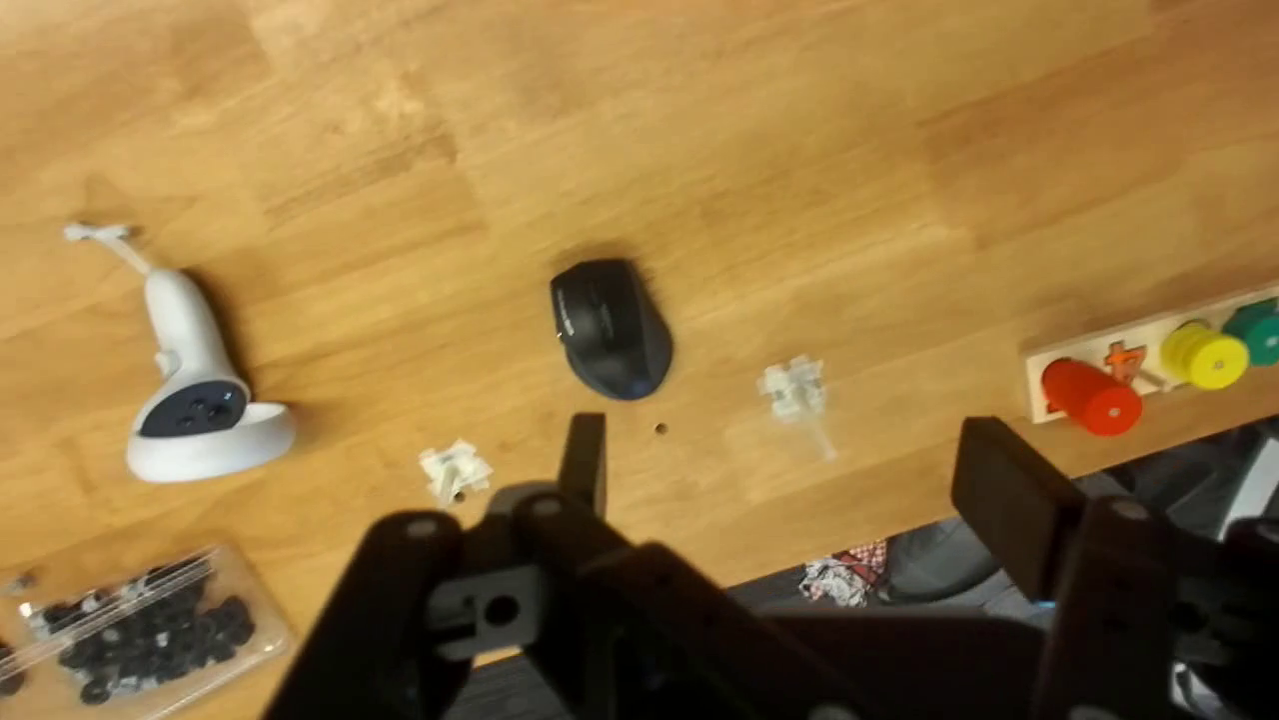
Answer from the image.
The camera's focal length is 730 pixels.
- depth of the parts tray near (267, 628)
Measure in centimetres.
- 56.9 cm
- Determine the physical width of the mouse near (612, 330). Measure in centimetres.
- 6.7 cm
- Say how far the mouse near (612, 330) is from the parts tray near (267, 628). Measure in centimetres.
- 36.9 cm
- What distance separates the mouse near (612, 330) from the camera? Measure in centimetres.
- 46.5 cm
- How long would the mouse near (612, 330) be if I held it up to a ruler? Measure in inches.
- 3.9 in
